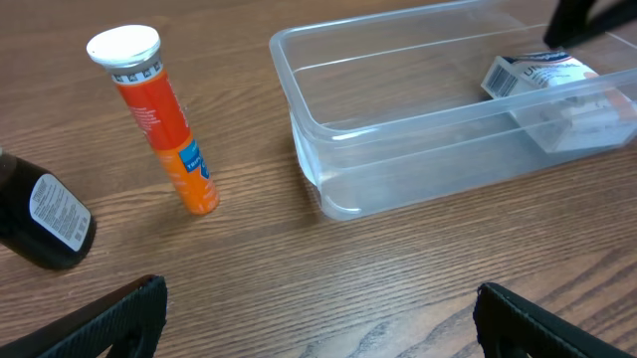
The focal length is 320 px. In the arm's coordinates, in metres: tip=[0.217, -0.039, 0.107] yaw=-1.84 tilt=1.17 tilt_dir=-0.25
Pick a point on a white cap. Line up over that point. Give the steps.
White cap: at (120, 48)
Spot straight below the gripper: below the image
Error right in the image ≈ -0.098 m
Error up in the image ≈ 0.114 m
Image right, in the arm's axes = (cos(yaw), sin(yaw)) = (cos(-1.84), sin(-1.84)) = (-0.266, -0.964)
Image up, in the arm's axes = (-sin(yaw), cos(yaw)) = (0.964, -0.266)
Move = error right · image right + error up · image up = -0.098 · (-0.266, -0.964) + 0.114 · (0.964, -0.266) = (0.136, 0.064) m
New position = tip + move = (0.217, -0.039) + (0.136, 0.064) = (0.353, 0.025) m
Length of the move = √(0.136² + 0.064²) = 0.150 m
Lined up to begin with (within 0.02 m)? 0.150 ≥ 0.02, so no
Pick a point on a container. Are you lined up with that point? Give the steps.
Container: at (403, 125)
Spot straight below the gripper: below the image
Error right in the image ≈ 0.042 m
Error up in the image ≈ 0.095 m
Image right, in the arm's axes = (cos(yaw), sin(yaw)) = (cos(-1.84), sin(-1.84)) = (-0.266, -0.964)
Image up, in the arm's axes = (-sin(yaw), cos(yaw)) = (0.964, -0.266)
Move = error right · image right + error up · image up = 0.042 · (-0.266, -0.964) + 0.095 · (0.964, -0.266) = (0.080, -0.066) m
New position = tip + move = (0.217, -0.039) + (0.080, -0.066) = (0.297, -0.105) m
Length of the move = √(0.080² + (-0.066)²) = 0.104 m
Lined up (within 0.02 m)? 0.104 ≥ 0.02, so no
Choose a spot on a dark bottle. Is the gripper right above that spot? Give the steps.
Dark bottle: at (47, 223)
Spot straight below the gripper: below the image
Error right in the image ≈ -0.176 m
Error up in the image ≈ 0.073 m
Image right, in the arm's axes = (cos(yaw), sin(yaw)) = (cos(-1.84), sin(-1.84)) = (-0.266, -0.964)
Image up, in the arm's axes = (-sin(yaw), cos(yaw)) = (0.964, -0.266)
Move = error right · image right + error up · image up = -0.176 · (-0.266, -0.964) + 0.073 · (0.964, -0.266) = (0.117, 0.150) m
New position = tip + move = (0.217, -0.039) + (0.117, 0.150) = (0.334, 0.111) m
Length of the move = √(0.117² + 0.150²) = 0.190 m
Lined up (within 0.02 m)? 0.190 ≥ 0.02, so no
